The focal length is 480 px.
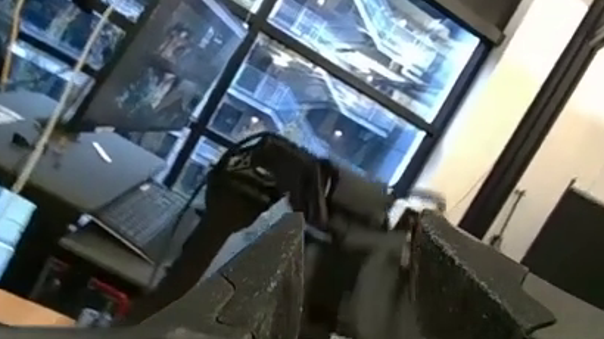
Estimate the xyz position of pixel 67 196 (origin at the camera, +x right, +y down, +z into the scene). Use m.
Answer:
(-0.466, 0.053, 0.953)

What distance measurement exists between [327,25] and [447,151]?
1.248 metres

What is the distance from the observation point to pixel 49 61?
3068 mm

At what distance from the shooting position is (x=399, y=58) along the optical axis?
138.92 inches

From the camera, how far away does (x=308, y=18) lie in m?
3.364

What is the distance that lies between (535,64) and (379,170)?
1363 mm

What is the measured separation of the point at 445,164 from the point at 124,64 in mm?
2909

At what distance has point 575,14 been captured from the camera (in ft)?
10.787

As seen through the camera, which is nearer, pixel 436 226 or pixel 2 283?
pixel 436 226

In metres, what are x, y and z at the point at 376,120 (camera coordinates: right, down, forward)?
(0.570, -0.379, 3.630)

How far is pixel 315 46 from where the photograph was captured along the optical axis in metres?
3.419

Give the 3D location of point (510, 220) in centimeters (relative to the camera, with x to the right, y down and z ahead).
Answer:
(149.4, 36.2, 340.1)

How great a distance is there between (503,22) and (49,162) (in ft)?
11.064

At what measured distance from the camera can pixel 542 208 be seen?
3.341m

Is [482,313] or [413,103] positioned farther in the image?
[413,103]

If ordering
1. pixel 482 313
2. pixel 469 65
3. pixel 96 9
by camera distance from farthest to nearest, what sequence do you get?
pixel 469 65
pixel 96 9
pixel 482 313

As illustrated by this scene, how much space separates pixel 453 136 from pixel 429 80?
49.1 cm

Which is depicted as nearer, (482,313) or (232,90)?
(482,313)

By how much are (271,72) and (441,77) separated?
1299mm

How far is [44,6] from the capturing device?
2976mm

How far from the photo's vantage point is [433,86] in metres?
3.619

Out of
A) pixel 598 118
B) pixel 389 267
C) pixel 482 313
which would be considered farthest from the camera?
pixel 598 118

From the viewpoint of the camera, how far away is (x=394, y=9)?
3.427 metres
